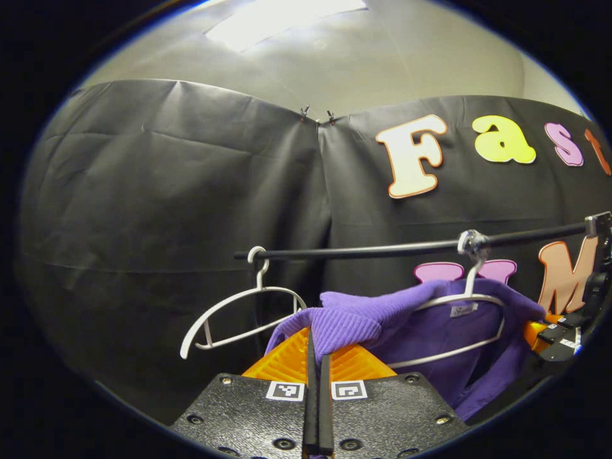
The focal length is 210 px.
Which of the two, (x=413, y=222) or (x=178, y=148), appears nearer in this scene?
(x=178, y=148)

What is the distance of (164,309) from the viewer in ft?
1.09

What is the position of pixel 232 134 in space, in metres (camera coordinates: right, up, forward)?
(-0.233, 0.336, 0.542)

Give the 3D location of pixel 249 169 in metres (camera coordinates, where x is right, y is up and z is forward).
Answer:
(-0.168, 0.200, 0.564)

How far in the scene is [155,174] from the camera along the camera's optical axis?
14.45 inches

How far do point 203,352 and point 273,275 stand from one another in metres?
0.31

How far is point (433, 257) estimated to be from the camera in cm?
50.8

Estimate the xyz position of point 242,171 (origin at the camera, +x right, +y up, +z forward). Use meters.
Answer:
(-0.184, 0.190, 0.545)

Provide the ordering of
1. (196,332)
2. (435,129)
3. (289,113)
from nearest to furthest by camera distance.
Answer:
(196,332) < (435,129) < (289,113)

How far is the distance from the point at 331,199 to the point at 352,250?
0.52 meters

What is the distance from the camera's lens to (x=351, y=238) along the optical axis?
67.6 cm

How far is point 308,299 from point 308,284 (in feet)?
0.20

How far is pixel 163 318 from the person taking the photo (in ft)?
1.06

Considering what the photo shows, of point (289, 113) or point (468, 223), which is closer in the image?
point (468, 223)

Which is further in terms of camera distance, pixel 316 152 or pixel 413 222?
pixel 316 152

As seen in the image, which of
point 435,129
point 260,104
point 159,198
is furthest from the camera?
point 260,104

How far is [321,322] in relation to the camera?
120 millimetres

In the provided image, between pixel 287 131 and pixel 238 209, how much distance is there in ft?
1.45

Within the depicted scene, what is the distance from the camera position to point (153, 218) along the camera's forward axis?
353 millimetres

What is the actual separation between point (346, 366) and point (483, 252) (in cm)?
22.6

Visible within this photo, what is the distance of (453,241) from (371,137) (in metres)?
0.67

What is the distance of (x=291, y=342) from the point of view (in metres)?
0.11

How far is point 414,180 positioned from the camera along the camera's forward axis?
1.852 feet
